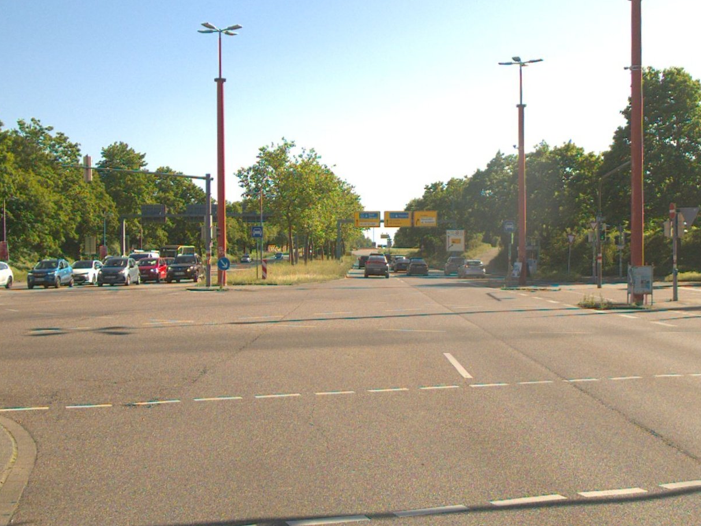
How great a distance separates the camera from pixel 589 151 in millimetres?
73153

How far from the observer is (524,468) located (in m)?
7.04

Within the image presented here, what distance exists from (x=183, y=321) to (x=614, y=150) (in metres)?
53.9

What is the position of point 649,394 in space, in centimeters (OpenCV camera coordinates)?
(353, 148, 1097)

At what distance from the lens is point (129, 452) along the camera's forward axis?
25.2 feet

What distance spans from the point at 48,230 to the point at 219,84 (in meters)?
38.0

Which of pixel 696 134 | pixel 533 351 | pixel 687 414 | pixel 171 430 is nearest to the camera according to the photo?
pixel 171 430

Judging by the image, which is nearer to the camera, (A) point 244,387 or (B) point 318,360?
(A) point 244,387

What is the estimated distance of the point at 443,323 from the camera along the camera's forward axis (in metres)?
21.7

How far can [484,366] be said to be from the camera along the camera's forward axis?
13726mm

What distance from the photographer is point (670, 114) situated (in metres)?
64.7

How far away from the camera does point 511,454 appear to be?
7.54 meters

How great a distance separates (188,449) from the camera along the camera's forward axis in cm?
780

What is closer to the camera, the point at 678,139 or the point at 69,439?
the point at 69,439

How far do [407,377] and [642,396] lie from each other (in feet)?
9.91

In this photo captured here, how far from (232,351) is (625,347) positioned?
6861mm

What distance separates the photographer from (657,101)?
2602 inches

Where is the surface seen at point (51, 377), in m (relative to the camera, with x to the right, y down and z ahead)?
(-3.92, 1.43, 12.31)

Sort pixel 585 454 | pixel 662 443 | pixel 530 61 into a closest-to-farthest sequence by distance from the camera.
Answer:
1. pixel 585 454
2. pixel 662 443
3. pixel 530 61

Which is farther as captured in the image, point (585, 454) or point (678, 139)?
point (678, 139)

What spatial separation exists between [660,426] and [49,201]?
73.0 meters

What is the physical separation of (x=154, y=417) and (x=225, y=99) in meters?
40.1

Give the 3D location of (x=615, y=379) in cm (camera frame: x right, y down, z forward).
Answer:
(348, 146, 1223)
